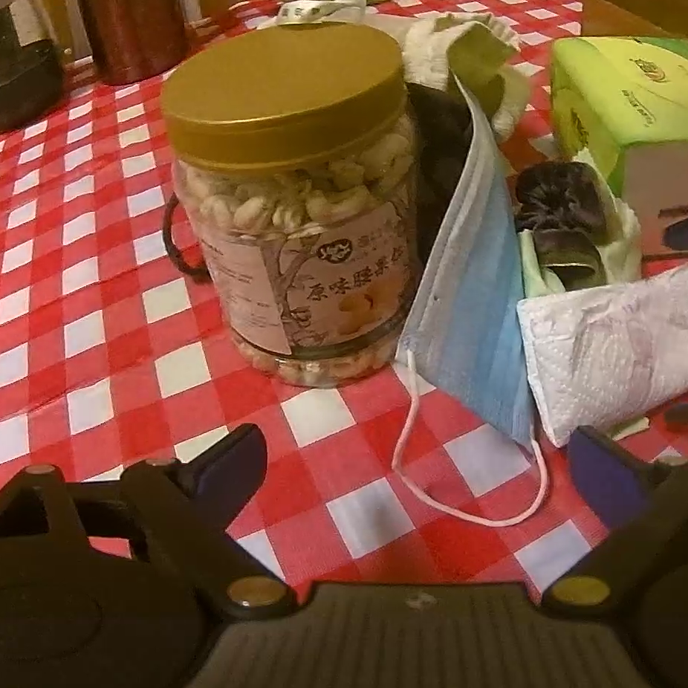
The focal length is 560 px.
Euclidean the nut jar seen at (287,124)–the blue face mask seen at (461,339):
8.9 centimeters
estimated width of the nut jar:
8.6 centimeters
